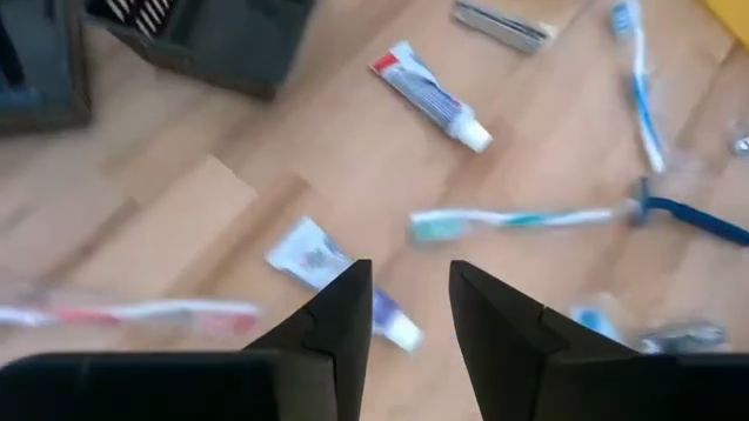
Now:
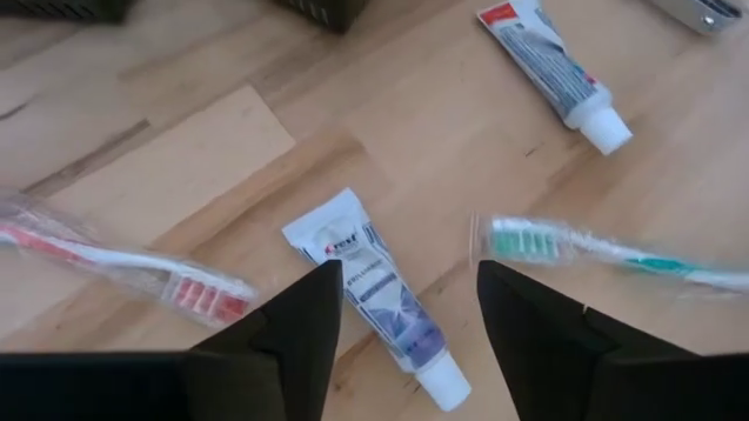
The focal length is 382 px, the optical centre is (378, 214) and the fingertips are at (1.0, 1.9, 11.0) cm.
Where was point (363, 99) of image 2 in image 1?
[300, 147]
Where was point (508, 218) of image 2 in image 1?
[422, 212]
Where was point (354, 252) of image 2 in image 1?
[322, 261]
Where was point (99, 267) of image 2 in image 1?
[132, 319]
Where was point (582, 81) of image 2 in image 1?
[451, 105]
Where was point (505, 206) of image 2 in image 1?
[418, 202]
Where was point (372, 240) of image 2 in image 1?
[332, 249]
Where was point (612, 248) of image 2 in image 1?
[495, 216]
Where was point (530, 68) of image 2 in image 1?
[415, 100]
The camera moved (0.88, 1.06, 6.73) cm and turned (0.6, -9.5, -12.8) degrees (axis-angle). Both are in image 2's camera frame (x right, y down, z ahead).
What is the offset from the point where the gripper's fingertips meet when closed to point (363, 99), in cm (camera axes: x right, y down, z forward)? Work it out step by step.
Match in image 1: (300, 147)
Lens distortion: small
Corrected for the turn = (300, 147) rotated by (-0.6, 9.5, 12.8) degrees = (380, 144)
Disparity in y = 144 - 99 = 45 px
Pixels from centre = 144 - 214 = -70 px
Depth = (focal length × move down - pixels from centre × move ahead) / disparity = (382 × 1.06 - (-70) × 6.73) / 45 = (404.92 - (-471.1)) / 45 = 876.02 / 45 = 19.5 cm
Right of the camera = (x - centre x) × depth / focal length = (363 - 378) × 19.5 / 382 = -0.8 cm
Down from the camera = (y - centre y) × depth / focal length = (99 - 214) × 19.5 / 382 = -5.9 cm
Offset = (right, down, depth) - fingertips = (-0.8, -5.9, 19.5) - (1.0, 1.9, 11.0) = (-1.8, -7.8, 8.5) cm
Between the fingers? no
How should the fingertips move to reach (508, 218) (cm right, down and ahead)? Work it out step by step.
Match in image 1: (422, 212)
Lens distortion: small
Corrected for the turn = (422, 212) rotated by (-0.6, 9.5, 12.8) degrees = (486, 233)
Disparity in x = 486 - 508 = -22 px
Pixels from centre = 486 - 378 = 108 px
Depth = (focal length × move right - pixels from centre × move ahead) / disparity = (382 × 0.88 - 108 × 6.73) / (-22) = (336.16 - 726.84) / (-22) = -390.68 / (-22) = 17.8 cm
Right of the camera = (x - centre x) × depth / focal length = (508 - 378) × 17.8 / 382 = 6.1 cm
Down from the camera = (y - centre y) × depth / focal length = (218 - 214) × 17.8 / 382 = 0.2 cm
Offset = (right, down, depth) - fingertips = (6.1, 0.2, 17.8) - (1.0, 1.9, 11.0) = (5.1, -1.7, 6.8) cm
Between the fingers? no
